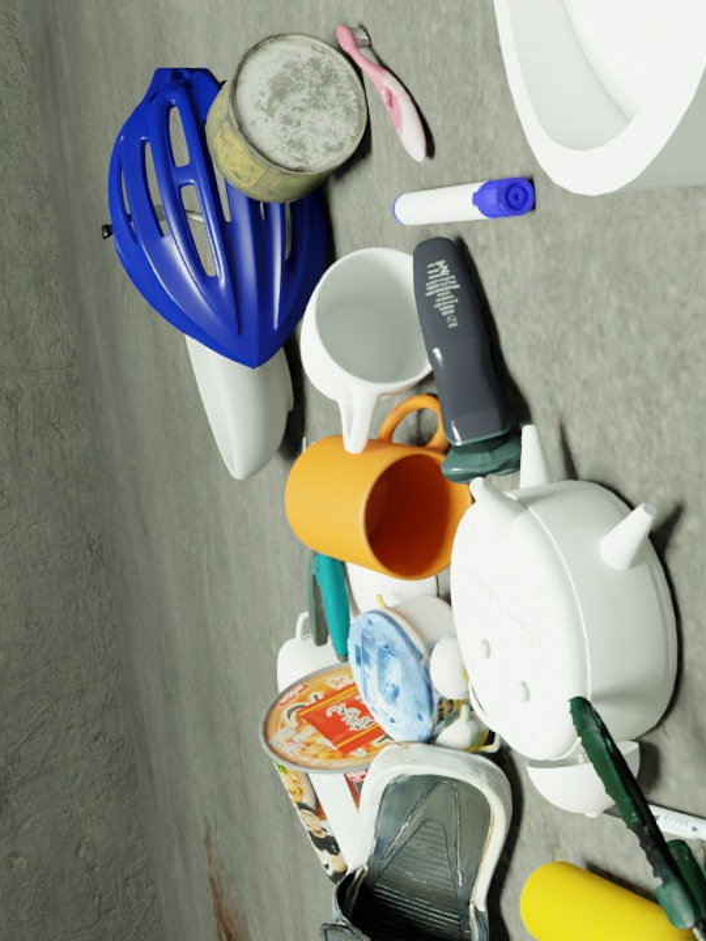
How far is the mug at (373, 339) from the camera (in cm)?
71.0
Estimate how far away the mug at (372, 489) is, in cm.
72.7
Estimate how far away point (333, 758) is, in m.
0.761
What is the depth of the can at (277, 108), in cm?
78.0
